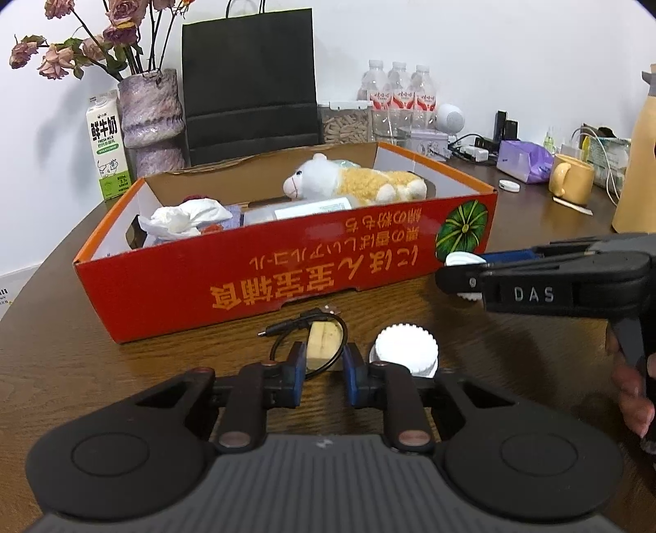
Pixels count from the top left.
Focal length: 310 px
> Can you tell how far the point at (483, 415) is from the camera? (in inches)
2.5 in.
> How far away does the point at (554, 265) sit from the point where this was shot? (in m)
0.112 m.
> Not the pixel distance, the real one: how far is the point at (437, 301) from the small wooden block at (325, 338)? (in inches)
3.9 in.
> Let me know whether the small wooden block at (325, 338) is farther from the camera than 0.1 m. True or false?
True.
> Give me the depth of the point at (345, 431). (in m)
0.142 m.
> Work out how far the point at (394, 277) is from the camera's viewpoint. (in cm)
23.7 cm.
